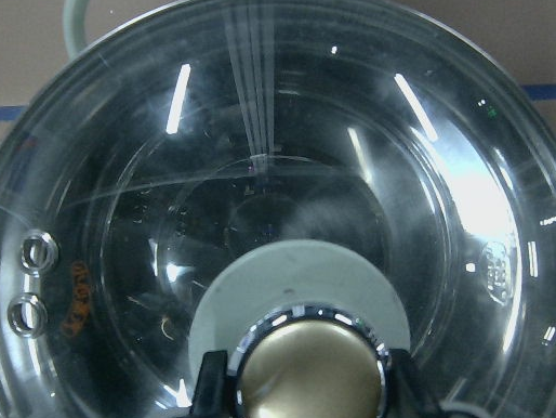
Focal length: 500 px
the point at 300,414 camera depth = 136 millimetres
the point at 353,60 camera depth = 202 millimetres
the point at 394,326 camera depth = 164 millimetres
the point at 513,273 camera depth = 212 millimetres
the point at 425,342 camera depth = 241 millimetres
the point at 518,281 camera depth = 211 millimetres
